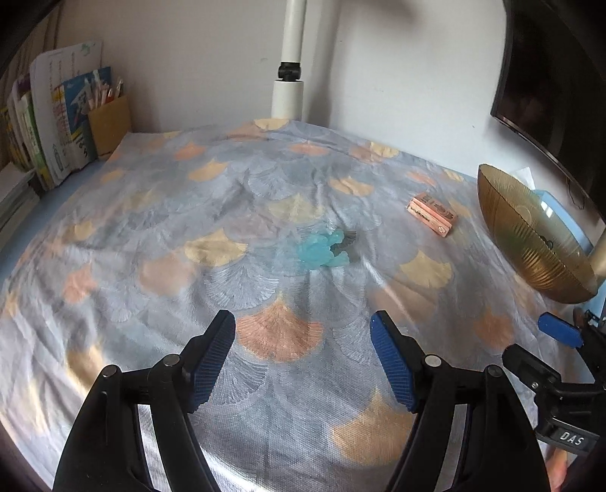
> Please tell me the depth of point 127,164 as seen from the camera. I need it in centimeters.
Point 127,164 sits about 29.8 cm away.
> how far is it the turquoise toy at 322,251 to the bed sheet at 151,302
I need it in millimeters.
The distance is about 137 mm.
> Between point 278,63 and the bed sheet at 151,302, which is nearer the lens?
The bed sheet at 151,302, I think.
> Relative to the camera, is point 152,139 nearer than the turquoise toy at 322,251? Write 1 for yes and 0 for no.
0
